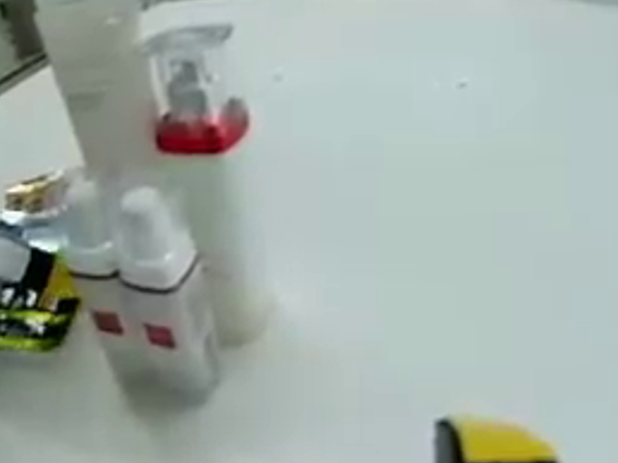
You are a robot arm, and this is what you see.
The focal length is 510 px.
The upright bottles at pixel <166, 224> has a depth from the camera of 0.192m.
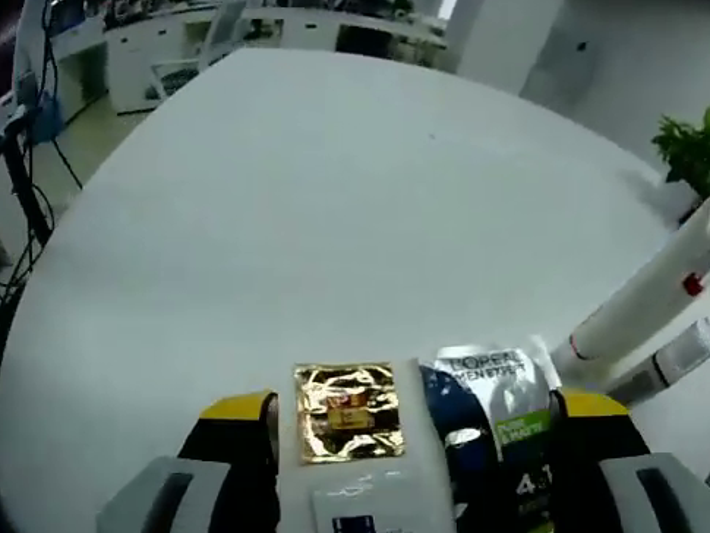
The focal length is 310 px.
The spot at <451, 204> has a depth from the camera of 0.333m.
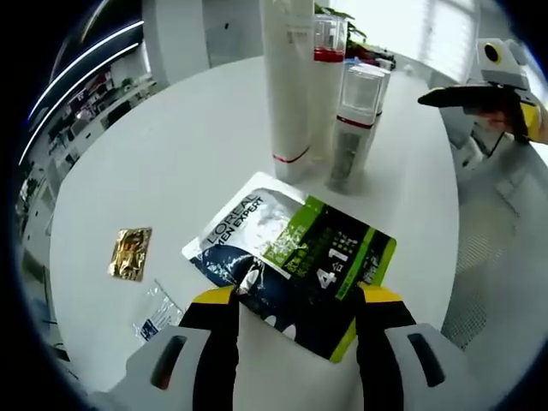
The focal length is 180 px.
The round white worktop at pixel <171, 145> has a depth from the camera of 0.247m.
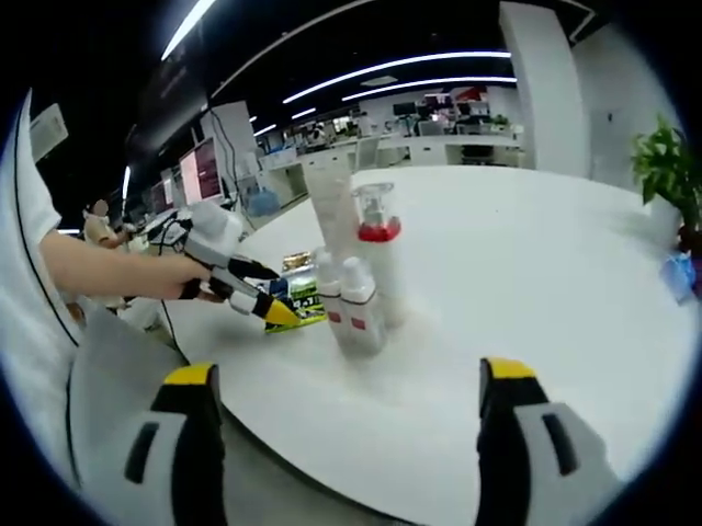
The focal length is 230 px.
The pouch at pixel <294, 301> has a depth from the camera of 0.356m.
